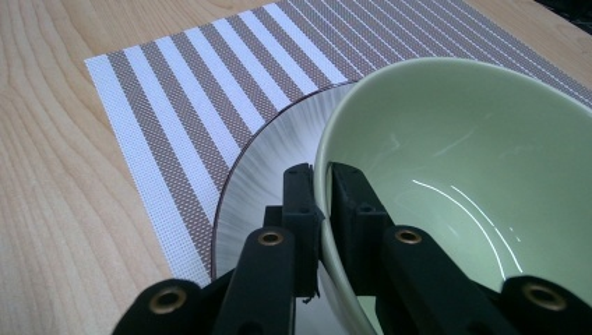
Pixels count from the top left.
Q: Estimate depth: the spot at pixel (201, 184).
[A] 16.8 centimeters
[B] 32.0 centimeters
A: A
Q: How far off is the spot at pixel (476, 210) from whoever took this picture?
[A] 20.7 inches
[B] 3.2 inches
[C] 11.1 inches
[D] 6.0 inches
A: D
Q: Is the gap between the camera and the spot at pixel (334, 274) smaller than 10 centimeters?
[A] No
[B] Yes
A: B
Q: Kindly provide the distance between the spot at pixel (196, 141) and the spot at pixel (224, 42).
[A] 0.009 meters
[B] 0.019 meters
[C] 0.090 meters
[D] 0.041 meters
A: C
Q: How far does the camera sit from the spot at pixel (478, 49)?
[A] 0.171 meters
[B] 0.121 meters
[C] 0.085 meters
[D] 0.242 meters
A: D
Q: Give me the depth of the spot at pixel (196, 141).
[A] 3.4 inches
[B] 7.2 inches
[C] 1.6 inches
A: B
